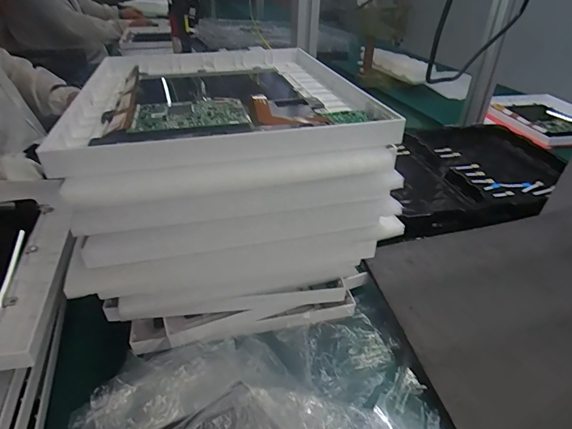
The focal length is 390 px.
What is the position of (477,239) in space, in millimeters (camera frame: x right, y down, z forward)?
(241, 32, 490)

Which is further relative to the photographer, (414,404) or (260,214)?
(414,404)

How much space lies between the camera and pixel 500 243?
19.09 inches

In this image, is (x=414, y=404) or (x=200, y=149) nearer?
(x=200, y=149)

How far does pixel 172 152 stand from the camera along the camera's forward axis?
25.7 cm

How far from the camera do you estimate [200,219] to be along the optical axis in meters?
0.31

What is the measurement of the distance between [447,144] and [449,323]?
1.668 feet

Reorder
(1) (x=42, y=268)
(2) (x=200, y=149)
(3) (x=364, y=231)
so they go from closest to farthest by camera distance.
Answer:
(2) (x=200, y=149), (3) (x=364, y=231), (1) (x=42, y=268)

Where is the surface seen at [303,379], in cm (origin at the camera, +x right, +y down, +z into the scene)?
(1.8, 16.9, 39.7)

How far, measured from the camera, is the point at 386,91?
1.24 meters

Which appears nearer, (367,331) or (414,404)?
(414,404)

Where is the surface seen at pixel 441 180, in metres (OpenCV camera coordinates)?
(0.278, -0.060, 0.693)

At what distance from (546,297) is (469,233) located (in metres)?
0.11

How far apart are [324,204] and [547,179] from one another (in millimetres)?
582

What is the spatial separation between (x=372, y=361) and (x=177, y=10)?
67.5 cm

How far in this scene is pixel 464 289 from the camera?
437mm

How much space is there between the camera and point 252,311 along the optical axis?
422 millimetres

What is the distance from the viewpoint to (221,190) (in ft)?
0.95

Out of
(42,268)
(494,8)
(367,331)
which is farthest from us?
(494,8)

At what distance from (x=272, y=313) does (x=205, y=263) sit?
135 millimetres

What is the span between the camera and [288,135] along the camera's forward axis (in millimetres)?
269

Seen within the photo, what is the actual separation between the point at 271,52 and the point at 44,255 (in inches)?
14.60

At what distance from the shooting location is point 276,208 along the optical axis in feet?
1.04
